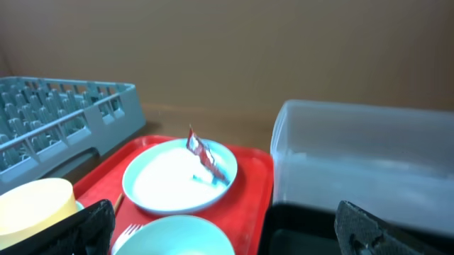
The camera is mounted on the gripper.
Question: In the wrist camera image, what side-to-side and up-down translation aligns the tool tip with the black tray @ (299,233)?
Answer: 9.1cm right, 16.7cm down

Question: lateral delta fingertips to the plate @ (161,188)
Answer: 10.2cm left

Question: Give the along-axis distance from the fingertip plane to the plate @ (161,188).
Answer: 21.8cm

